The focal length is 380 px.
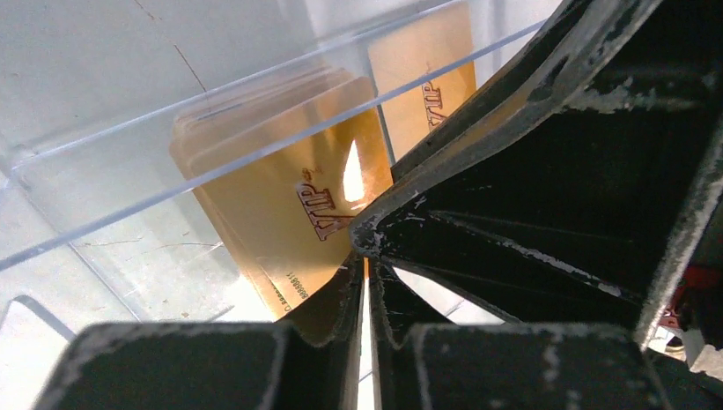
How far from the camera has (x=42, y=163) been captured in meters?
0.110

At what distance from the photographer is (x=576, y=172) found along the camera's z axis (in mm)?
75

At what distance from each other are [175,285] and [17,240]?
0.050 meters

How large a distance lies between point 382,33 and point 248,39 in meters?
0.052

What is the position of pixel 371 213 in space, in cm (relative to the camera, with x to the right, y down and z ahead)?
(0.3, 0.3, 10.9)

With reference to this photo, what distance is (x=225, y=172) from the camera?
108mm

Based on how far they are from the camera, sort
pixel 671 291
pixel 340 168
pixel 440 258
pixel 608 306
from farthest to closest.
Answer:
pixel 340 168 > pixel 440 258 > pixel 608 306 > pixel 671 291

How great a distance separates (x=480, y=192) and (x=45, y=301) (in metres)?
0.142

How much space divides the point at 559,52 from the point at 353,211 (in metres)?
0.086

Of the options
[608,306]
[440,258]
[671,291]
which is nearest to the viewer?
[671,291]

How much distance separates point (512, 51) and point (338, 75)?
0.331ft

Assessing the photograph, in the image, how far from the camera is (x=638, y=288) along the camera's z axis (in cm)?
7.3

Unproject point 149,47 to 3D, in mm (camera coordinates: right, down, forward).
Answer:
(-63, -47, 113)

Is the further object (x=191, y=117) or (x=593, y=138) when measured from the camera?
(x=191, y=117)

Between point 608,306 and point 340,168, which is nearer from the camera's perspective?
point 608,306

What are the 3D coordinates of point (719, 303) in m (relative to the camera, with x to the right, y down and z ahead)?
(0.071, 0.019, 0.073)

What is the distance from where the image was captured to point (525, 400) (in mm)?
29

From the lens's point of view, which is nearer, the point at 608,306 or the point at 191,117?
the point at 608,306

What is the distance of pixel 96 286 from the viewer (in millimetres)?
132

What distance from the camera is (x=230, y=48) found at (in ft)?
0.407

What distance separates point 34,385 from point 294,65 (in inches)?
5.78

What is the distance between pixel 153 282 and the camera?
5.63 inches

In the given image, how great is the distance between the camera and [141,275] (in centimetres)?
13.9
